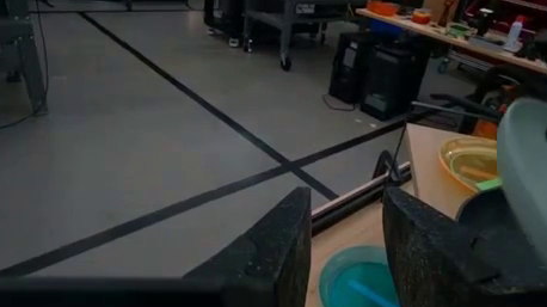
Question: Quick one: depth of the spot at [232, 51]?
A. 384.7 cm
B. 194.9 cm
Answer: A.

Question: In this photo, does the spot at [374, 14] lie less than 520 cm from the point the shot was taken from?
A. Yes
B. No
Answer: A.

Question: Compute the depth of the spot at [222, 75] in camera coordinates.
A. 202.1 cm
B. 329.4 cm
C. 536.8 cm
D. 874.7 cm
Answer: B.

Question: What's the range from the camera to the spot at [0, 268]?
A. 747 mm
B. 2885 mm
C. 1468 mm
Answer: C.

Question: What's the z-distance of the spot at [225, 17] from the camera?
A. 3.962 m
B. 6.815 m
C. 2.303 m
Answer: A.

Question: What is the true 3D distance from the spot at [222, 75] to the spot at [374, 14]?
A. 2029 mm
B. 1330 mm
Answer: B.

